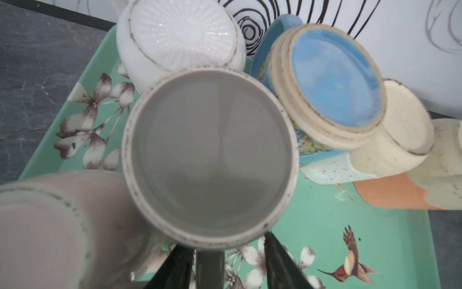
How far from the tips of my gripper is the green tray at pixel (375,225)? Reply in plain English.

The distance from the fingertips to the green tray at pixel (375,225) is 0.231 metres.

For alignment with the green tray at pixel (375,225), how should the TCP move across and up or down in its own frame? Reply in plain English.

In the gripper frame, pointing the fingers straight at the green tray at pixel (375,225) calls for a shift of 0.193 metres right and 0.095 metres down.

